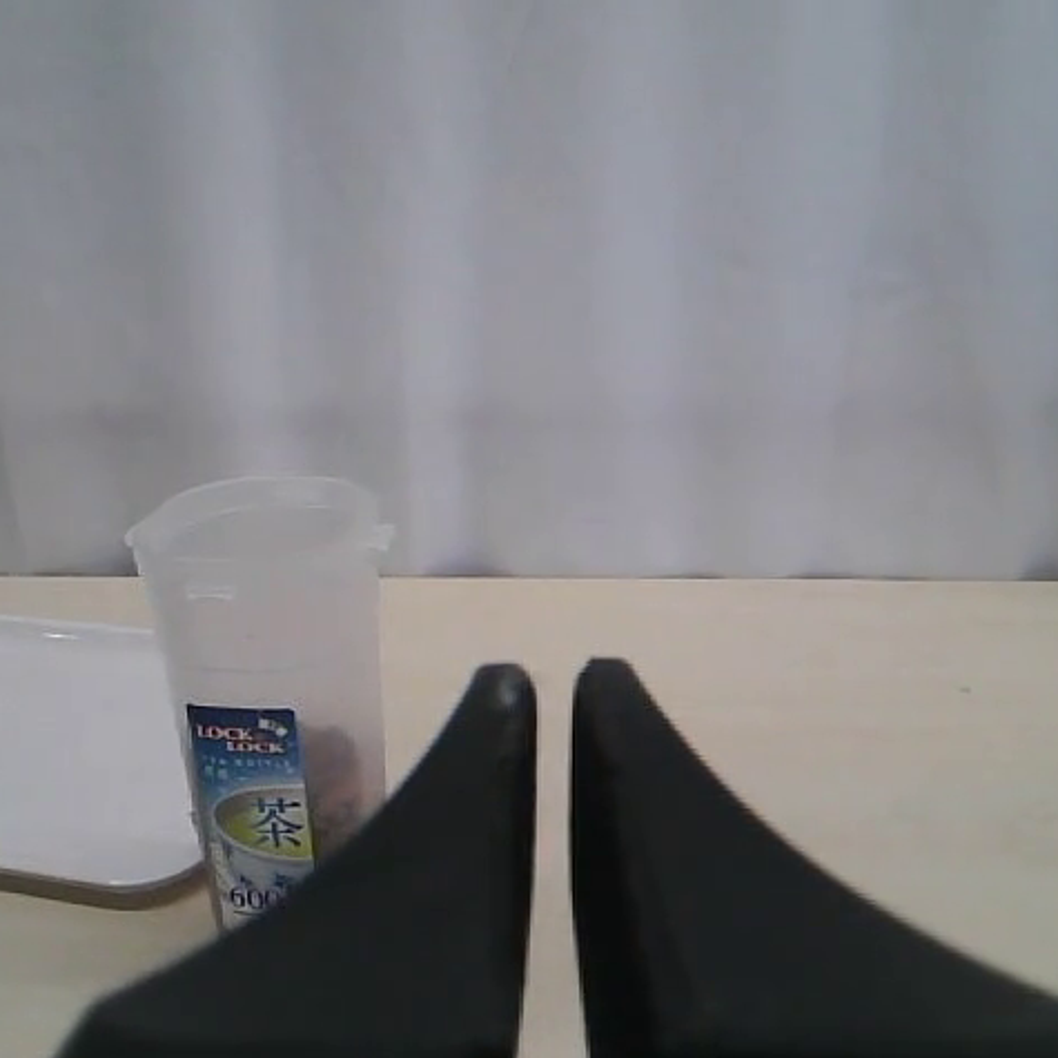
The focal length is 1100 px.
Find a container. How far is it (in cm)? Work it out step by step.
Location: (259, 573)
Edge pixels: (178, 715), (377, 668)
Apparent size = sqrt((377 - 178)^2 + (715 - 668)^2) = 204 px
Actual size ≈ 6.8 cm
Distance from the camera = focal length * actual size / apparent size = 1100 * 6.8 / 204 = 36.7 cm
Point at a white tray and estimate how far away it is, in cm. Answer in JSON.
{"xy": [12, 747], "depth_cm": 56.2}
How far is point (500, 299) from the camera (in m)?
0.669
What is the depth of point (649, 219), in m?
0.644
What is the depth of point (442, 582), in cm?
74.7
